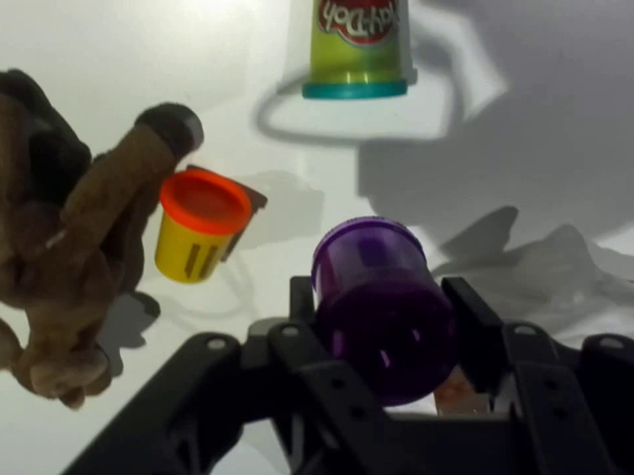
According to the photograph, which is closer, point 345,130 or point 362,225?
point 362,225

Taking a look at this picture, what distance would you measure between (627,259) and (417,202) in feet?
0.453

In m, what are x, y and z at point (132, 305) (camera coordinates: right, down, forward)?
(-0.137, 0.050, 0.353)

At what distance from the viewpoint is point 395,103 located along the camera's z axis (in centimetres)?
27.2

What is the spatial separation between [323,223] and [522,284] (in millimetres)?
125

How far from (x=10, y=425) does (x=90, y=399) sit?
0.323 ft

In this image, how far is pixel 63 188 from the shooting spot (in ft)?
0.889

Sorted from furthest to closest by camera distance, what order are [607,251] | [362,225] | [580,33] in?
[607,251] → [580,33] → [362,225]

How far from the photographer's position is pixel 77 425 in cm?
42.4

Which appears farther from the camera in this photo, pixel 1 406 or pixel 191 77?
pixel 1 406

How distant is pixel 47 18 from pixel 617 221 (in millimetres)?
347

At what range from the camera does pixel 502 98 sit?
268 millimetres

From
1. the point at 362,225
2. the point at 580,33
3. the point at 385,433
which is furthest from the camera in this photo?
the point at 580,33

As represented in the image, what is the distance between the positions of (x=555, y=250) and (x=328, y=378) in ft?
0.824

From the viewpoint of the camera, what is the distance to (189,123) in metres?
0.281

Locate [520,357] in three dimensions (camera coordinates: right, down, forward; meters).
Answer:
(0.046, 0.028, 0.114)

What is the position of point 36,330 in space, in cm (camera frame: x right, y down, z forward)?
(-17.0, 5.7, 28.4)

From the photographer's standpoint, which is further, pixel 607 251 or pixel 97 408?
pixel 97 408

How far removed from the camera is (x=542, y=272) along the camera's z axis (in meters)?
0.296

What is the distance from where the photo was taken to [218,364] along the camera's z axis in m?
0.108

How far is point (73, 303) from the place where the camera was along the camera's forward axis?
0.893ft

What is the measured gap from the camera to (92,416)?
417mm

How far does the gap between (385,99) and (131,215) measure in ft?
0.549
